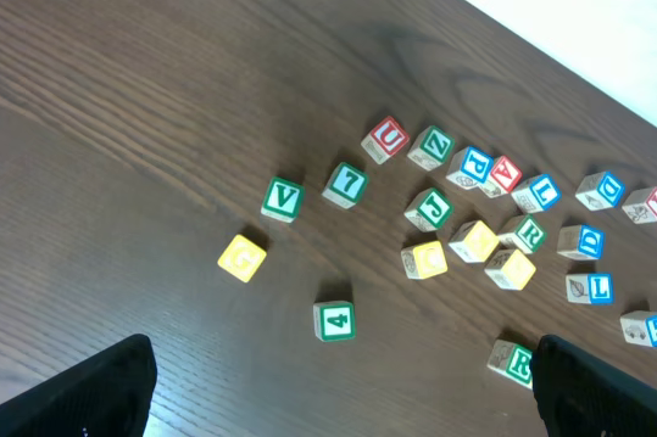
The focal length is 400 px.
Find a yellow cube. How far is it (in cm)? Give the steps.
Pixel: (241, 259)
Edges: (231, 274), (252, 242)
Size in pixels = √((252 - 231)² + (274 - 242)²) = 38 px
True size ≈ 3.1 cm
Depth = focal length × true size / size in pixels = 400 × 3.1 / 38 = 32.6 cm
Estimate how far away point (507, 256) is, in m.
0.399
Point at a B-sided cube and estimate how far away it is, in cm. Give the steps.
Pixel: (645, 325)
Edges: (646, 312), (646, 345)
Size in pixels = 345 - 312 = 33 px
True size ≈ 3.5 cm
Depth = focal length × true size / size in pixels = 400 × 3.5 / 33 = 42.4 cm
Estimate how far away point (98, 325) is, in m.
0.327
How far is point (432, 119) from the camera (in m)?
0.427
